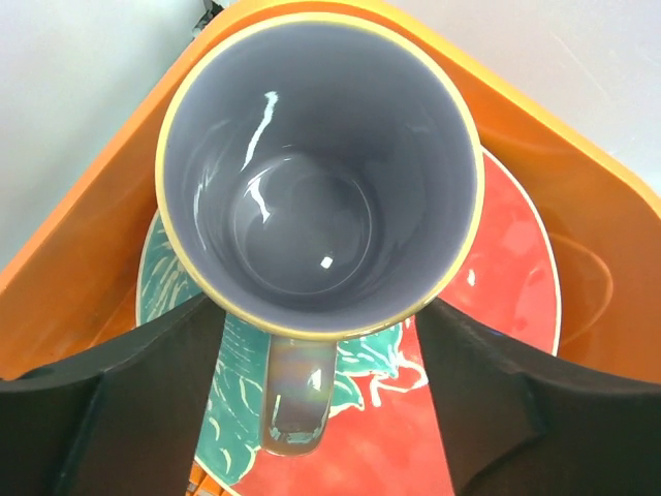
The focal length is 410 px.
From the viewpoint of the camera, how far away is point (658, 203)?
0.197 meters

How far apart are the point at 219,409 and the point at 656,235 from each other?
23.4 centimetres

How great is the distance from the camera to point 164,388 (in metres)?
0.099

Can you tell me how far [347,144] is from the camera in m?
0.156

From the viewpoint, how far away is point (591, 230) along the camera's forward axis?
22.9 centimetres

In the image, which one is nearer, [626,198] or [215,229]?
[215,229]

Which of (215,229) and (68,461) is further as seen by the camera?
(215,229)

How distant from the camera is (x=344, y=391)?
0.686ft

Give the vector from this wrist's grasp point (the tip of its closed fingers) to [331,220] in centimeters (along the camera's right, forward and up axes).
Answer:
(0.5, 2.5, 3.1)

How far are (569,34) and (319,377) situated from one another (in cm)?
24.1

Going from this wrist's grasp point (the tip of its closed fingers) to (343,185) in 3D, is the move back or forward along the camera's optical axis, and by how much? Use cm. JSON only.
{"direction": "forward", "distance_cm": 2.4}

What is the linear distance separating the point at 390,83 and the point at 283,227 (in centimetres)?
7.6

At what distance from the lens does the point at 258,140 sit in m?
0.151

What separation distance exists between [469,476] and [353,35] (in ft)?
0.393

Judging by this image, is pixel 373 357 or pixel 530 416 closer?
pixel 530 416

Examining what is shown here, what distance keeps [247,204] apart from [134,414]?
0.101 m

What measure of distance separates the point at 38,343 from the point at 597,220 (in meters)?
0.292

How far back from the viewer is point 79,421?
0.064 m

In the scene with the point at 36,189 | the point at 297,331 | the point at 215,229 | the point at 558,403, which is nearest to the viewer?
the point at 558,403

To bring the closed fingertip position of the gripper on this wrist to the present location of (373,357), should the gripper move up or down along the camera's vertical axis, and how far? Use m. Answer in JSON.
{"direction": "down", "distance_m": 0.037}

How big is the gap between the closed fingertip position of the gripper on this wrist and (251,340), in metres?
0.074

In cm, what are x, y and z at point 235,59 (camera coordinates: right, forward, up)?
(-2.4, 11.1, 5.3)

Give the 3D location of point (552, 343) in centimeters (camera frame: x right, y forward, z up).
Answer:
(11.7, 20.5, -4.7)

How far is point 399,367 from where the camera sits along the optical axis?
0.213 metres

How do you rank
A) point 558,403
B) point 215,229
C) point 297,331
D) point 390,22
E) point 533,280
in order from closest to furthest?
1. point 558,403
2. point 297,331
3. point 215,229
4. point 390,22
5. point 533,280

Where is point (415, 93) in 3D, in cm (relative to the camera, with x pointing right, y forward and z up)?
(2.7, 11.9, 4.7)

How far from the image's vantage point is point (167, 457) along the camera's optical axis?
101mm
